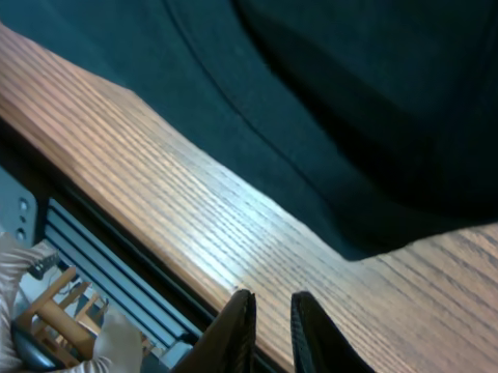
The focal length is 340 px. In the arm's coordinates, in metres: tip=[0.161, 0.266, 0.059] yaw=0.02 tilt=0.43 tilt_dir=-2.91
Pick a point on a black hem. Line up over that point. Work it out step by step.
Black hem: pixel (269, 104)
Going straight down, the gripper lands at: (330, 203)
Gap right in the picture ≈ -0.030 m
Gap up in the picture ≈ 0.038 m
Picture right, in the arm's axes = (cos(yaw), sin(yaw)) = (cos(0.02), sin(0.02)) = (1.000, 0.020)
Picture up, in the arm's axes = (-sin(yaw), cos(yaw)) = (-0.020, 1.000)
Move = gap right * picture right + gap up * picture up = -0.030 * (1.000, 0.020) + 0.038 * (-0.020, 1.000) = (-0.031, 0.037) m
New position = tip + move = (0.161, 0.266) + (-0.031, 0.037) = (0.130, 0.303) m
Distance to move = sqrt((-0.031)^2 + 0.037^2) = 0.048 m
Lined up to begin with (within 0.02 m)? 0.048 >= 0.02, so no
